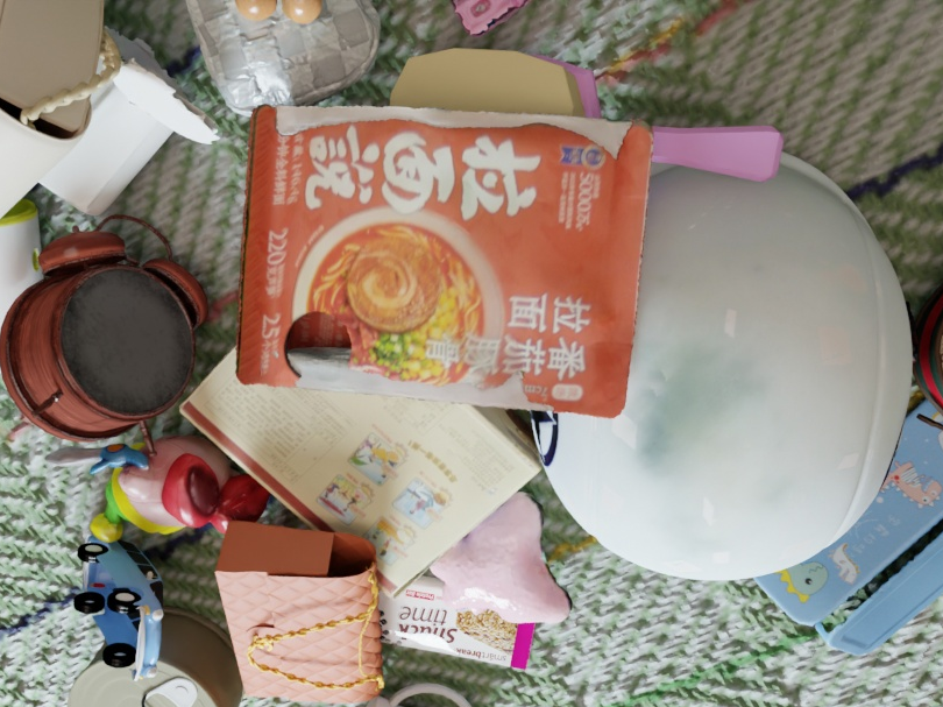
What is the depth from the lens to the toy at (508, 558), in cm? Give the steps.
Edge pixels: (430, 567), (570, 610)
Physical size parallel to the image plane ≈ 10.6 cm
Size in the image = √((570 - 430)² + (610 - 567)²) = 146 px
Focal length ≈ 1070 px
Depth = focal length × physical size / size in the image = 1070 × 10.6 / 146 = 77.7 cm
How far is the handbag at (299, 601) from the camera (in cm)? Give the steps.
Edge pixels: (299, 529), (299, 702)
Physical size parallel to the image plane ≈ 12.6 cm
Size in the image = 702 - 529 = 173 px
Depth = focal length × physical size / size in the image = 1070 × 12.6 / 173 = 77.9 cm
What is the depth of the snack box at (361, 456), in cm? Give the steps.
Edge pixels: (231, 349), (459, 540)
Physical size parallel to the image plane ≈ 20.8 cm
Size in the image = √((459 - 231)² + (540 - 349)²) = 297 px
Depth = focal length × physical size / size in the image = 1070 × 20.8 / 297 = 74.9 cm
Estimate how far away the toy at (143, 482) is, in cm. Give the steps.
Edge pixels: (46, 458), (269, 496)
Physical size parallel to the image plane ≈ 16.4 cm
Size in the image = √((269 - 46)² + (496 - 458)²) = 226 px
Depth = focal length × physical size / size in the image = 1070 × 16.4 / 226 = 77.6 cm
